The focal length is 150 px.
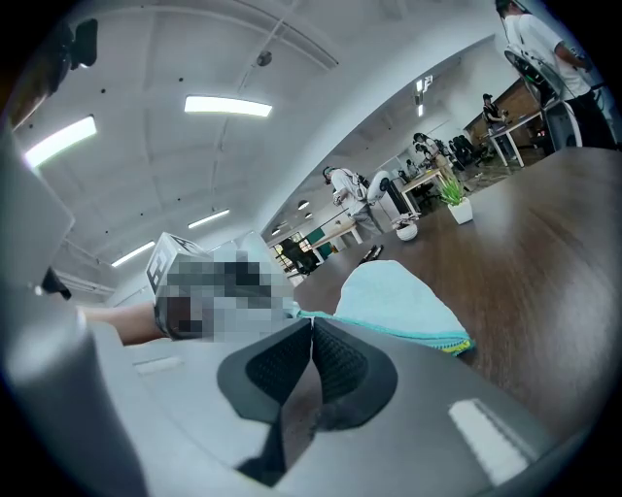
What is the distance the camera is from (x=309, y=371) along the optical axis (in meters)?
0.18

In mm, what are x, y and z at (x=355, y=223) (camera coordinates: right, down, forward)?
(586, -307, 2022)

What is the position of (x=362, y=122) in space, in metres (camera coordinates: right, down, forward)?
(0.841, -2.105, 2.007)

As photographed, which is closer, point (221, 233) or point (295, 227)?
point (221, 233)

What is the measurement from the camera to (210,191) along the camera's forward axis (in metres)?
3.60

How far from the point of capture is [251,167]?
12.239ft

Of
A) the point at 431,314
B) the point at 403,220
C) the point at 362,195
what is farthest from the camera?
the point at 362,195

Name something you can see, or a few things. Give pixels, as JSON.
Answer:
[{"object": "pouch", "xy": [398, 296]}]

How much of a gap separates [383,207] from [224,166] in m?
3.80

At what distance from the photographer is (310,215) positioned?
5.36 metres

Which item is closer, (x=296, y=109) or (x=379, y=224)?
(x=379, y=224)

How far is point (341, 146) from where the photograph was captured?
99.24 inches

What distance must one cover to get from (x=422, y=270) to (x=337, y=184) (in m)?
1.87

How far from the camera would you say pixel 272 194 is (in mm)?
4036

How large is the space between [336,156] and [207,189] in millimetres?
4313

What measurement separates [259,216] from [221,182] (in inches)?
70.32

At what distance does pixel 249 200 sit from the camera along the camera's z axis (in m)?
4.88

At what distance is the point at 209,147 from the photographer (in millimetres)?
2322
